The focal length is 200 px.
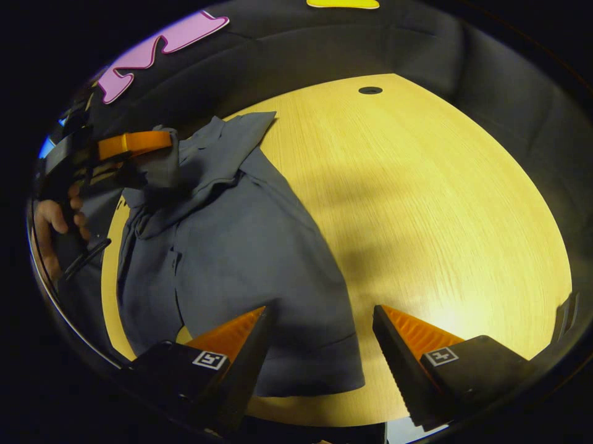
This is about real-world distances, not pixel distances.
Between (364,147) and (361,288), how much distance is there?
20.7 cm

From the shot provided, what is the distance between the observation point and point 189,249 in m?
0.258

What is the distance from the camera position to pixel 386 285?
0.513 ft

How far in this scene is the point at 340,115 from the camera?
0.999 feet

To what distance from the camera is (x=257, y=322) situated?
0.387 feet

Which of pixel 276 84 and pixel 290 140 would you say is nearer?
pixel 290 140

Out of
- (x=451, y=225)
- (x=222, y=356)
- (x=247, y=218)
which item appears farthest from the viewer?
(x=247, y=218)

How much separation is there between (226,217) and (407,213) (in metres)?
0.230

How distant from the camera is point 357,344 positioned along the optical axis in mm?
136

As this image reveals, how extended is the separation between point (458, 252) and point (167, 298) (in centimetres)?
36.7

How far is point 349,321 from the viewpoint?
0.149 metres

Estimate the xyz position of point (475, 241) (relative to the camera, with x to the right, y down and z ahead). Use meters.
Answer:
(0.174, 0.021, 0.134)

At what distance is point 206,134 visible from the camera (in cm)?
43.7

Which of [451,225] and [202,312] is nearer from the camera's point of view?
[451,225]

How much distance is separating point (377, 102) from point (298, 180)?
0.251m

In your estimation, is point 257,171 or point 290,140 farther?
point 290,140

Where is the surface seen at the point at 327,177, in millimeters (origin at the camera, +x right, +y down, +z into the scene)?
(38, -63, 241)

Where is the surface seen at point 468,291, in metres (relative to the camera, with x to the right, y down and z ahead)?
(0.155, 0.072, 0.118)

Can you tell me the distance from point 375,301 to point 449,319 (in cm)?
7.6

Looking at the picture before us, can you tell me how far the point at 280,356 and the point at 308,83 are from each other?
2.077 ft

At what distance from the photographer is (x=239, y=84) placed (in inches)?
14.65

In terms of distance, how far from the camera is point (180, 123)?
0.436 meters

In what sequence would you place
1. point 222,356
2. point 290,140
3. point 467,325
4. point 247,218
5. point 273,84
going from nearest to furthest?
1. point 222,356
2. point 467,325
3. point 247,218
4. point 290,140
5. point 273,84
